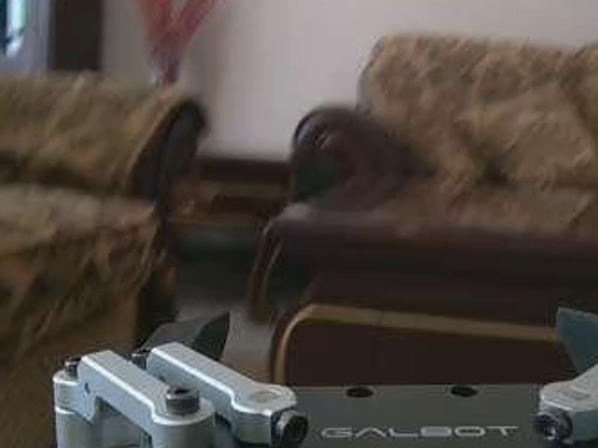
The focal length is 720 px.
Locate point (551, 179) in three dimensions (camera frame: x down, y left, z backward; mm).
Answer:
(-132, -769, -2105)

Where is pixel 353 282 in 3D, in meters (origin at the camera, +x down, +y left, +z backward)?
(0.064, -0.061, -0.785)

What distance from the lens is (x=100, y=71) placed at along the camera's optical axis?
2.967 m

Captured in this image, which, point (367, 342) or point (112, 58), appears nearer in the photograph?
point (367, 342)

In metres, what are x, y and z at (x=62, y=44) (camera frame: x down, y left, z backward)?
(-0.686, 0.896, -2.741)

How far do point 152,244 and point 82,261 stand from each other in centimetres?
25.5

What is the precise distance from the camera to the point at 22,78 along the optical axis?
1556mm

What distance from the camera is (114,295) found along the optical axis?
4.055ft

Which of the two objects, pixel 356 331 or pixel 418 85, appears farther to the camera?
pixel 418 85

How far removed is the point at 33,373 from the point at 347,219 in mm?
617

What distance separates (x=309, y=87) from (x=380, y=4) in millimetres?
441

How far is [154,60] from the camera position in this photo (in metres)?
2.814

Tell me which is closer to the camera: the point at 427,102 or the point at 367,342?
the point at 367,342

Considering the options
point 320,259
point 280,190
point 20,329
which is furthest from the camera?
point 280,190

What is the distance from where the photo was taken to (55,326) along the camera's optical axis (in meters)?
1.071

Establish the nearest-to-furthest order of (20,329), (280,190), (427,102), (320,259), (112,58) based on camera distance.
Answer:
(320,259), (20,329), (280,190), (427,102), (112,58)

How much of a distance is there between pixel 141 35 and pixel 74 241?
6.972ft

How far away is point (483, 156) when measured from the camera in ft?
7.313

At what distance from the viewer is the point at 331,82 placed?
287.5 centimetres

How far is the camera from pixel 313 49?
2874 mm

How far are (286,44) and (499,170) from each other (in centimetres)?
113.7

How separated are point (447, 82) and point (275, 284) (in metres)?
0.942

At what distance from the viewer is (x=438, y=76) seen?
2481 millimetres
